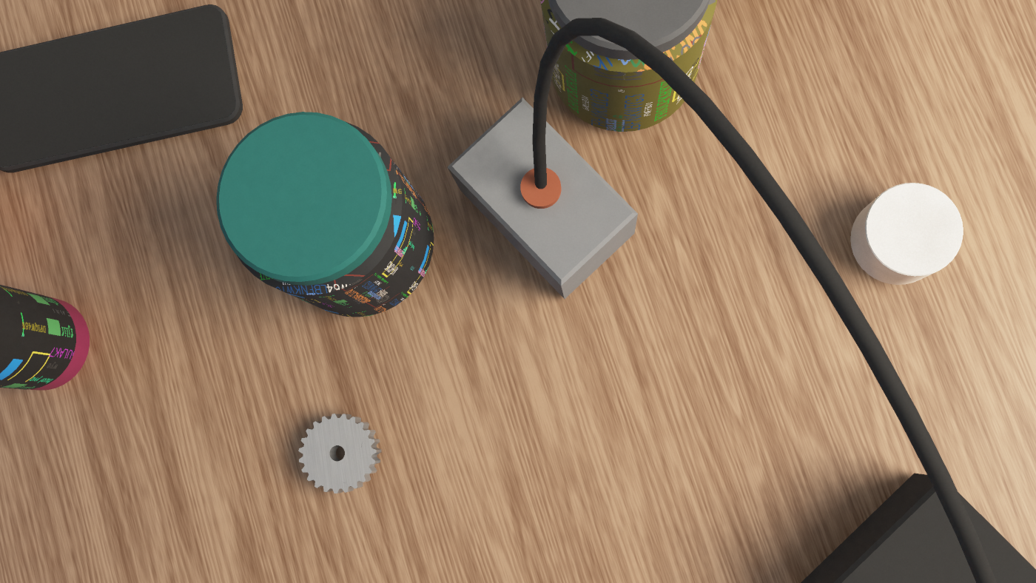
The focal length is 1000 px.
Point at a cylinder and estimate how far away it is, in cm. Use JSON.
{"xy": [906, 234], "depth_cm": 50.8}
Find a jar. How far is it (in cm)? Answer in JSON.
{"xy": [324, 214], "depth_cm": 44.6}
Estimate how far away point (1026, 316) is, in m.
0.528
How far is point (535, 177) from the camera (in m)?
0.492
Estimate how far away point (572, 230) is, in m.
0.498
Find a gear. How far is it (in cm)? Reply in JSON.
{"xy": [326, 458], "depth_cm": 53.4}
